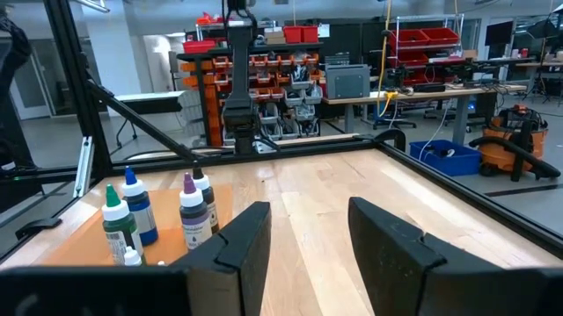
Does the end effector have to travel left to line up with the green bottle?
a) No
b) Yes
b
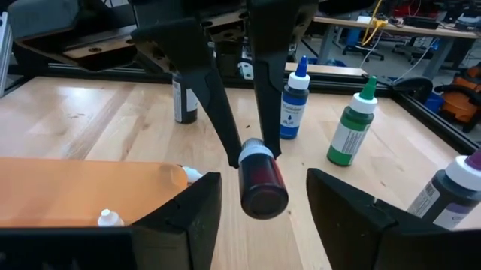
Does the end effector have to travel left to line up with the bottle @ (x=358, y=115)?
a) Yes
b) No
b
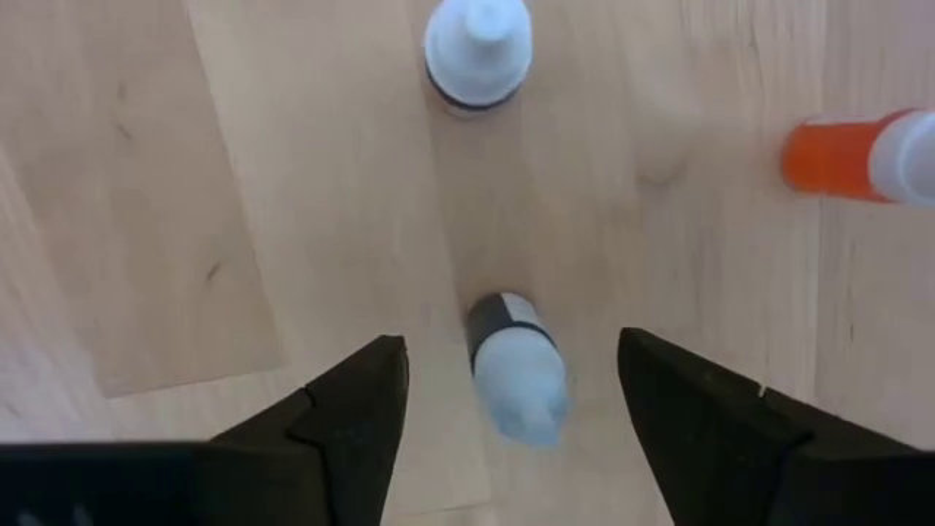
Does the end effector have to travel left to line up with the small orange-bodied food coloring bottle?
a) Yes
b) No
b
